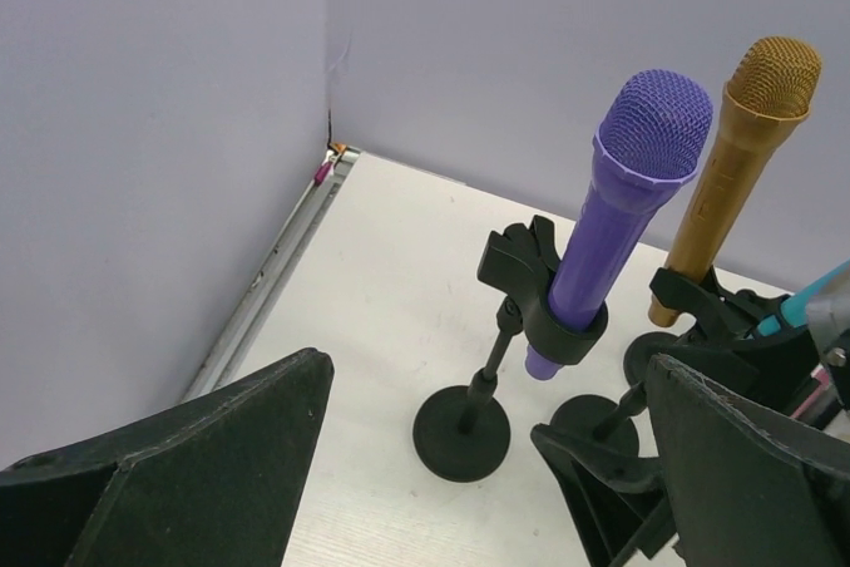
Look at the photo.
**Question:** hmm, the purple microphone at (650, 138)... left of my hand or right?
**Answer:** Looks like right.

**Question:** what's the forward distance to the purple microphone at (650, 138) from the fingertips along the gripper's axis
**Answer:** 11.3 centimeters.

